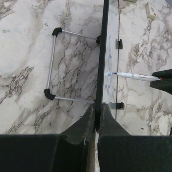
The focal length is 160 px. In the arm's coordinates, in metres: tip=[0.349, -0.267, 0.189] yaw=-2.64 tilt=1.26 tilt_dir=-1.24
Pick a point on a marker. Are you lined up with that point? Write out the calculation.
Marker: at (134, 76)
Where the gripper would land if lowered vertically: (59, 126)
Gap right in the image ~ 0.093 m
Gap up in the image ~ 0.077 m
Image right, in the arm's axes = (cos(yaw), sin(yaw)) = (cos(-2.64), sin(-2.64)) = (-0.877, -0.481)
Image up, in the arm's axes = (-sin(yaw), cos(yaw)) = (0.481, -0.877)
Move = gap right * image right + gap up * image up = 0.093 * (-0.877, -0.481) + 0.077 * (0.481, -0.877) = (-0.045, -0.112) m
Goal = tip + move = (0.349, -0.267) + (-0.045, -0.112) = (0.304, -0.379) m
Length of the move = sqrt((-0.045)**2 + (-0.112)**2) = 0.121 m
Lined up (within 0.02 m)? 0.121 >= 0.02, so no
